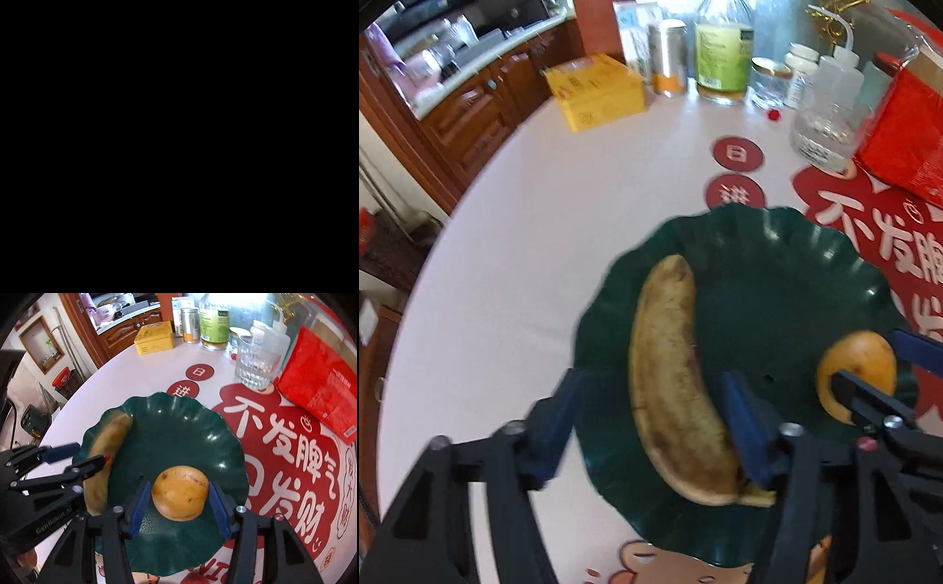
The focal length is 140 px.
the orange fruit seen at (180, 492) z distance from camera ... 104 millimetres
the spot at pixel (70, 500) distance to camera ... 61 millimetres
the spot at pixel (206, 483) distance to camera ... 114 millimetres
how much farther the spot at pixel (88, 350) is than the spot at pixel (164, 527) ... 525 millimetres
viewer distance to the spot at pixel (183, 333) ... 286 millimetres
